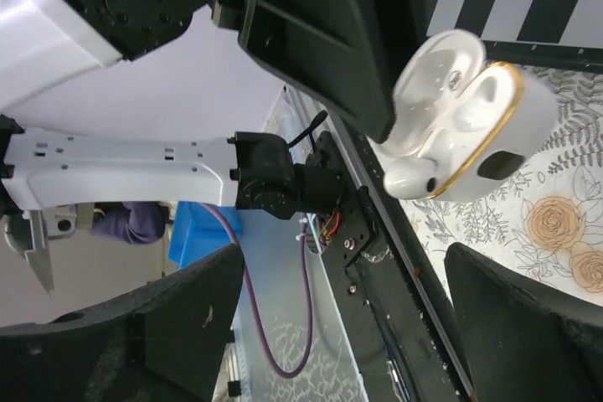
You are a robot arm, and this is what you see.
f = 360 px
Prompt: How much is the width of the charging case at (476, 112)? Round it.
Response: 5cm

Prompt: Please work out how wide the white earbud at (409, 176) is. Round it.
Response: 2cm

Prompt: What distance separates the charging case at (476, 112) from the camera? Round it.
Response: 12cm

